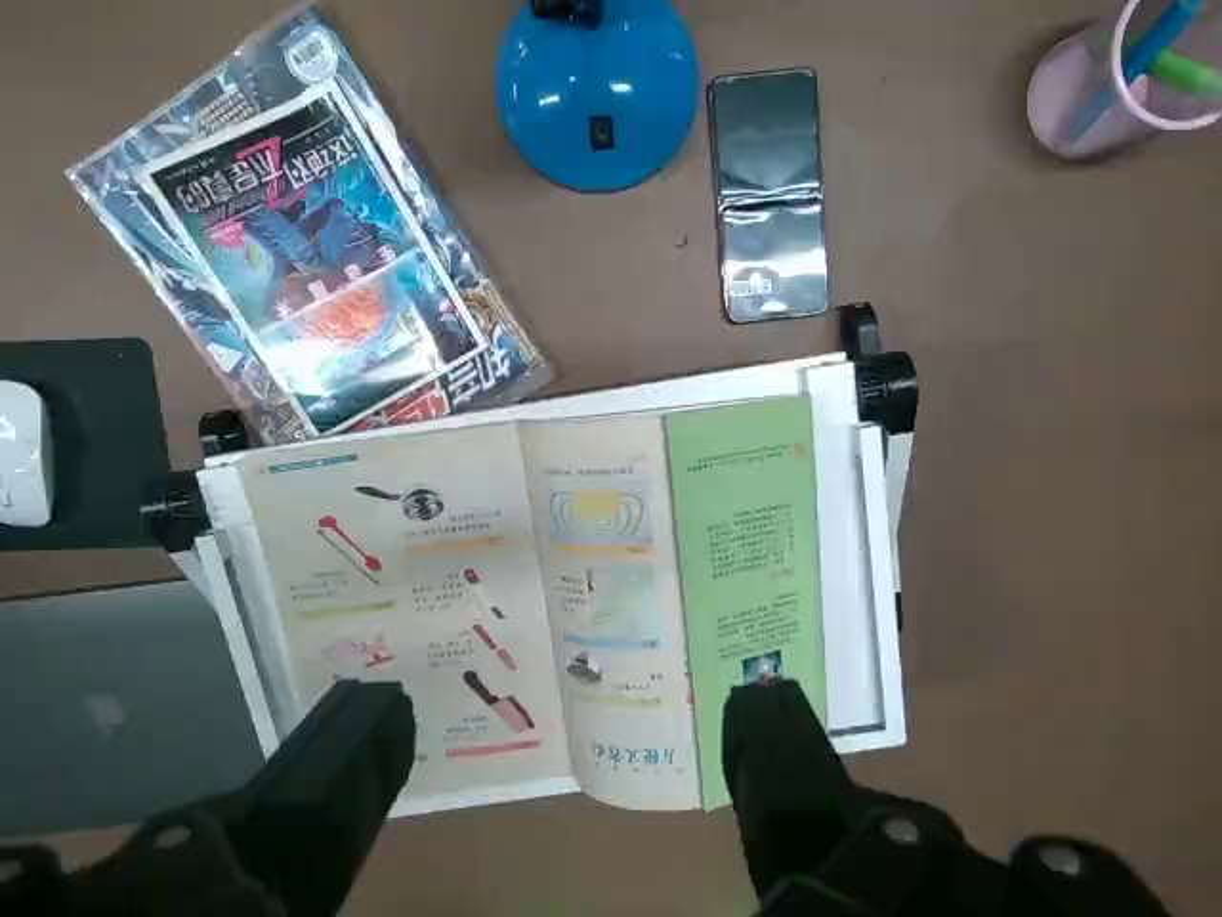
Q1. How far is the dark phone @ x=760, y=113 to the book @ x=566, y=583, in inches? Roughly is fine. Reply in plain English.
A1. Close to 14 inches.

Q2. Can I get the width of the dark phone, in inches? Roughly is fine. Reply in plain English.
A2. About 3 inches, judging by the image.

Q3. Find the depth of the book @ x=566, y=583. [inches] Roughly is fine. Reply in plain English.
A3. The depth is 17 inches.

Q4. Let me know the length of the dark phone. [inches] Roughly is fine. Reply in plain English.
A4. My estimate is 7 inches.

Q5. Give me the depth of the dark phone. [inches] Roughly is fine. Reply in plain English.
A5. 20 inches from the camera.

